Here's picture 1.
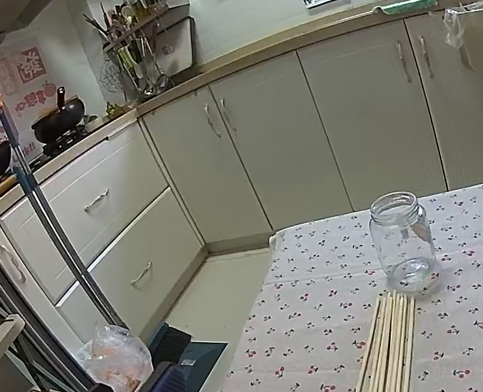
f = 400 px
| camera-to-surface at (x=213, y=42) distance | 6 feet |
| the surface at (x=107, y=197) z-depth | 5 feet |
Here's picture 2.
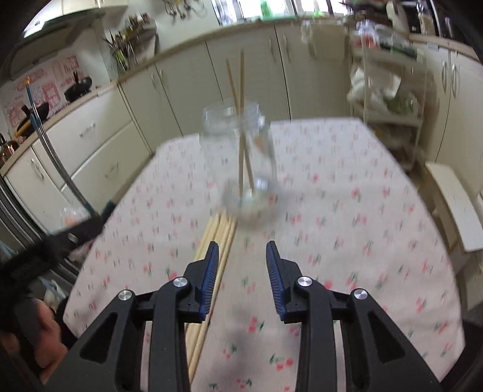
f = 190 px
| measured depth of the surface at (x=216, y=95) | 3 feet |
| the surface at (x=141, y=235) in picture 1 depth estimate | 5 feet |
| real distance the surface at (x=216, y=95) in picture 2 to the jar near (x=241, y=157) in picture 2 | 3 feet |
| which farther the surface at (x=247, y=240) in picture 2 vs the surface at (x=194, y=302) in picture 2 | the surface at (x=247, y=240) in picture 2 |
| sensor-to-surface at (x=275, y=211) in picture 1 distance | 5 feet |
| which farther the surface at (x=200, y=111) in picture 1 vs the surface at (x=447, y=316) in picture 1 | the surface at (x=200, y=111) in picture 1 |
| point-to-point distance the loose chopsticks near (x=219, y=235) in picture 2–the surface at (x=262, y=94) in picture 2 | 3 feet |
